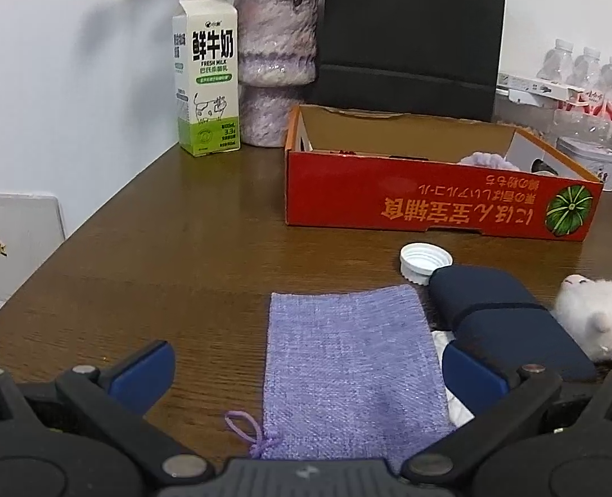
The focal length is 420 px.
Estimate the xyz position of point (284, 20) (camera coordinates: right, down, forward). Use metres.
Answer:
(-0.028, -0.303, 0.500)

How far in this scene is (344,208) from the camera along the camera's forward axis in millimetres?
371

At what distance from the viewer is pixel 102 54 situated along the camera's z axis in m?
0.65

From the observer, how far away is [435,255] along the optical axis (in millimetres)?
317

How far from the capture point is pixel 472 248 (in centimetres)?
36.4

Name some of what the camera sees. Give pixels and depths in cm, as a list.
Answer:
- black paper bag (415,35): 50.6 cm
- milk carton (206,80): 51.2 cm
- navy case (503,316): 22.5 cm
- open red cardboard box (441,198): 36.3 cm
- white bottle cap (425,260): 31.1 cm
- flat purple pouch (351,372): 22.3 cm

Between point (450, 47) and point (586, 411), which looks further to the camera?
point (450, 47)

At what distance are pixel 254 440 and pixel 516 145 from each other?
0.54 metres

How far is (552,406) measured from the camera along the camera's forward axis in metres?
0.08

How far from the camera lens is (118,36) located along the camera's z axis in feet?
2.08

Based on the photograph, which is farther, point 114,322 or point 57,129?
point 57,129

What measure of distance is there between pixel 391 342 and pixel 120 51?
0.69 metres

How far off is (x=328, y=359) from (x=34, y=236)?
90.4 centimetres

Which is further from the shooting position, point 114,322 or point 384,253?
point 384,253

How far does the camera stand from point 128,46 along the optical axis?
0.64 m

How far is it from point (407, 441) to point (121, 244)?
28.3 centimetres

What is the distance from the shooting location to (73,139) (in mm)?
736

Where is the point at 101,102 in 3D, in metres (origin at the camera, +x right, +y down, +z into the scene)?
(-0.389, -0.276, 0.696)
